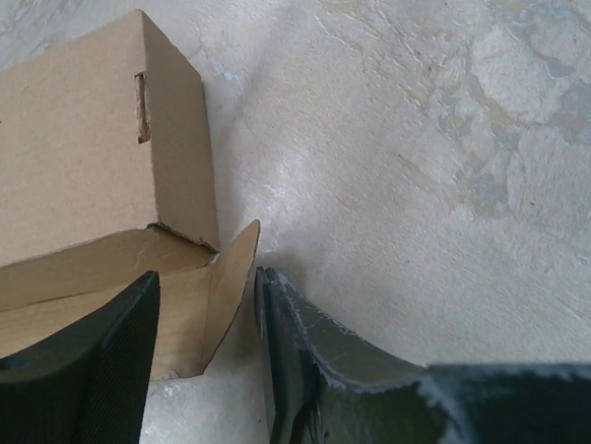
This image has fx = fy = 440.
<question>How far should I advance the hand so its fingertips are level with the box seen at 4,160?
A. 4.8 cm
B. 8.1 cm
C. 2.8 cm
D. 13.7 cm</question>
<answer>A. 4.8 cm</answer>
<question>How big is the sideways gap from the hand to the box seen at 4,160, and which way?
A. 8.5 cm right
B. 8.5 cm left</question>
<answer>B. 8.5 cm left</answer>
